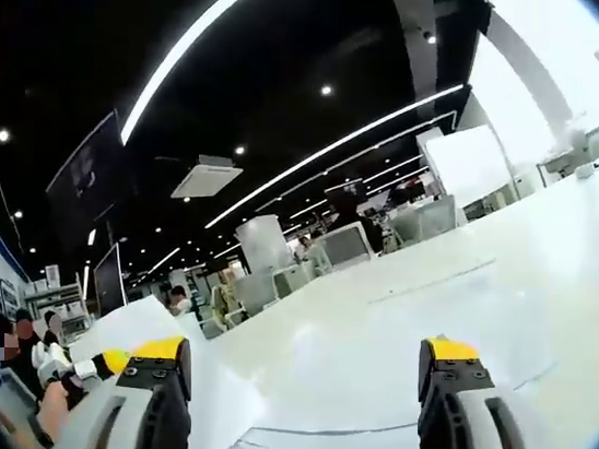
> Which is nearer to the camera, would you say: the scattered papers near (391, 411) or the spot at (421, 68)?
the scattered papers near (391, 411)
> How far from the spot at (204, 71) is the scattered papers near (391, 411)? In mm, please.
2646 mm
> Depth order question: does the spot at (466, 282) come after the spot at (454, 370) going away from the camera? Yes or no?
yes
